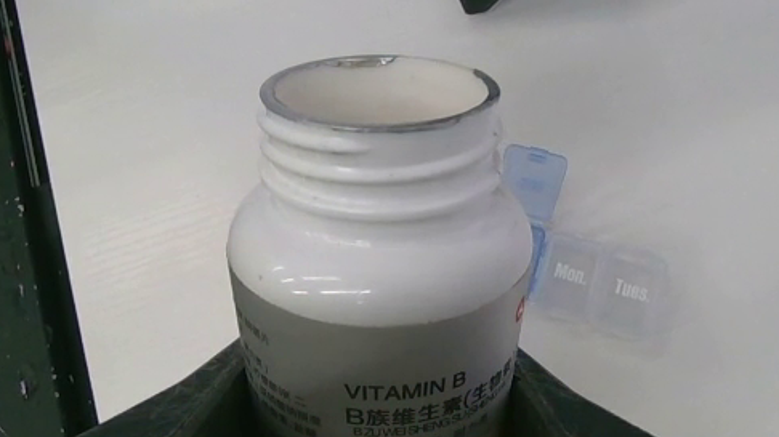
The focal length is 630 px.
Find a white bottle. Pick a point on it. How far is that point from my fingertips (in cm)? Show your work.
Where the fingertips would meet: pixel (380, 354), depth ≈ 14.9 cm
White bottle: pixel (380, 239), depth ≈ 8.6 cm
Forward = object depth − fingertip depth = 8.6 − 14.9 = -6.3 cm
Right of the fingertips ≈ 0.1 cm
Down from the fingertips ≈ -2.3 cm
Total distance = √(forward² + right² + down²) = √((-6.3)² + 0.1² + (-2.3)²) = 6.7 cm
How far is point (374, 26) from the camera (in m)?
0.352
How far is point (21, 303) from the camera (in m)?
0.347
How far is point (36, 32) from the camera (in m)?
0.382
